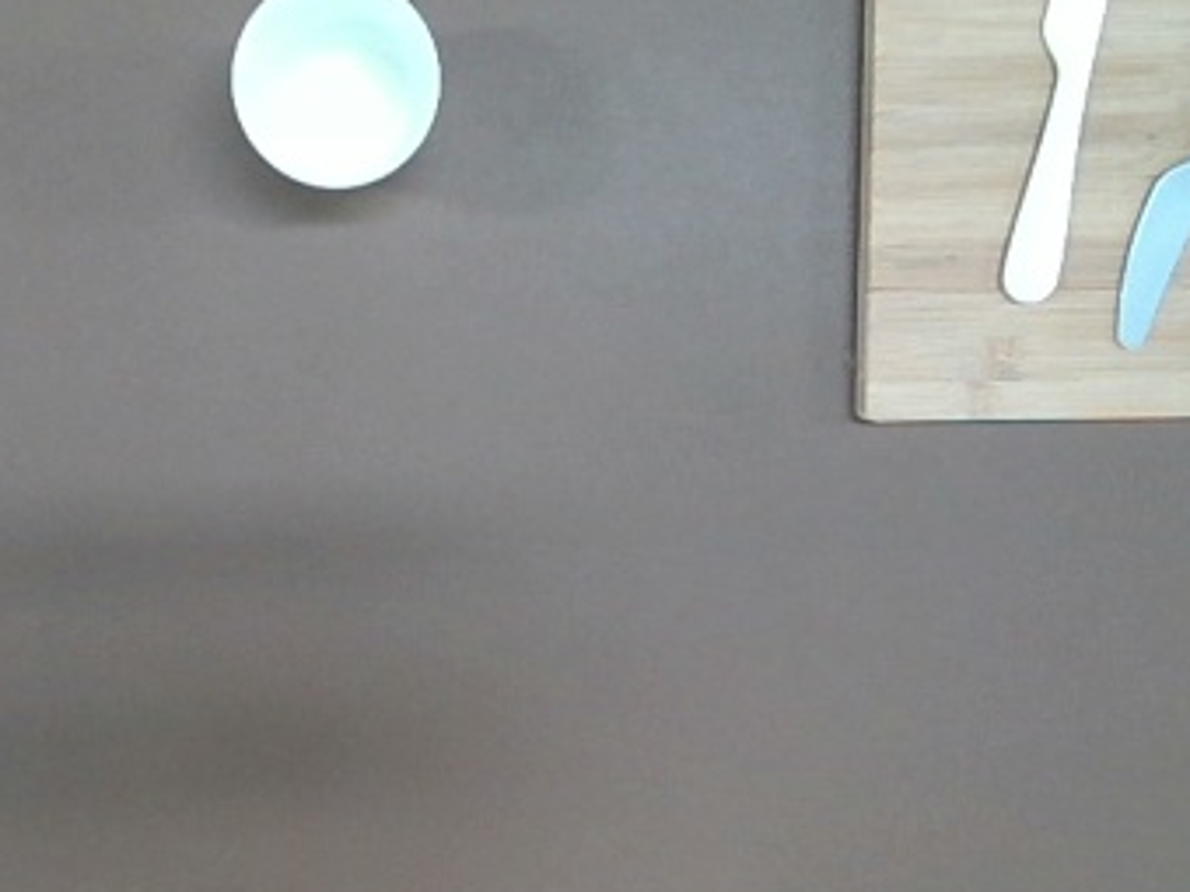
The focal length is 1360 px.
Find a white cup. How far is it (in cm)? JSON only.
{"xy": [337, 64], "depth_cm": 53.5}
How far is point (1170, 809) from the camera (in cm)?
61.3
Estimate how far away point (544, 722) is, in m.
0.62
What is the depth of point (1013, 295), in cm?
56.7
